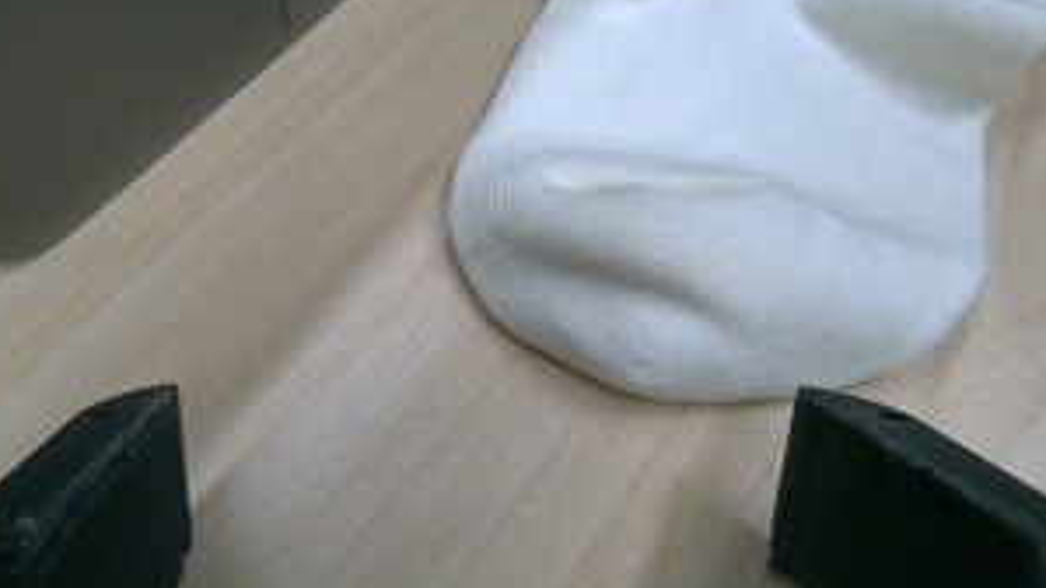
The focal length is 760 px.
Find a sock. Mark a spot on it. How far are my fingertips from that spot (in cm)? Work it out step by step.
Where the fingertips would meet: at (481, 428), depth ≈ 11.4 cm
Sock: at (743, 176), depth ≈ 12.2 cm
Forward = object depth - fingertip depth = 12.2 - 11.4 = 0.8 cm
Right of the fingertips ≈ 4.3 cm
Down from the fingertips ≈ -4.0 cm
Total distance = √(forward² + right² + down²) = √(0.8² + 4.3² + (-4.0)²) = 5.9 cm
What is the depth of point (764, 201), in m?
0.108
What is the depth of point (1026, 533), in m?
0.059
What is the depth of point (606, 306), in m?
0.111
